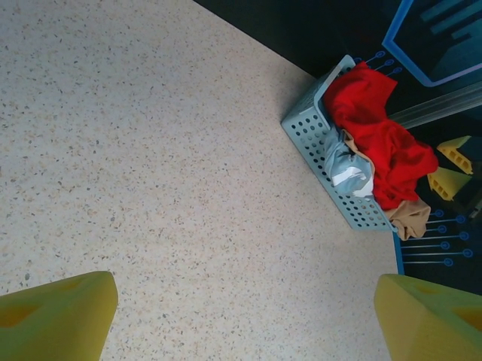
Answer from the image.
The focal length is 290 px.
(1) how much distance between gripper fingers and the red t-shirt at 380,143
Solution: 419 millimetres.
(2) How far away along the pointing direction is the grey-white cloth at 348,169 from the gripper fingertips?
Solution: Estimated 342 millimetres.
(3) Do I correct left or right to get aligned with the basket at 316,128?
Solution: That's right.
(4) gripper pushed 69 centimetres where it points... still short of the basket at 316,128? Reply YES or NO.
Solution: NO
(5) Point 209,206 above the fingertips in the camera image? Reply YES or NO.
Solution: YES.
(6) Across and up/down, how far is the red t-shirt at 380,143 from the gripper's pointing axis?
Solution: Go 205 millimetres right and 79 millimetres down.
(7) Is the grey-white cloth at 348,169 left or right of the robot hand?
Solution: Right, I think.
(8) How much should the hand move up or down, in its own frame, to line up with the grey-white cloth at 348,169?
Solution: Shift 116 millimetres down.
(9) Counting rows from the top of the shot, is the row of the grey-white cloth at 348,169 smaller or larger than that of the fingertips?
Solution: The row number is smaller for the grey-white cloth at 348,169.
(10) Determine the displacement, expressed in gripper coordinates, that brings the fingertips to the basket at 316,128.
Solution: Move the gripper 113 millimetres right, 67 millimetres down and 394 millimetres forward.
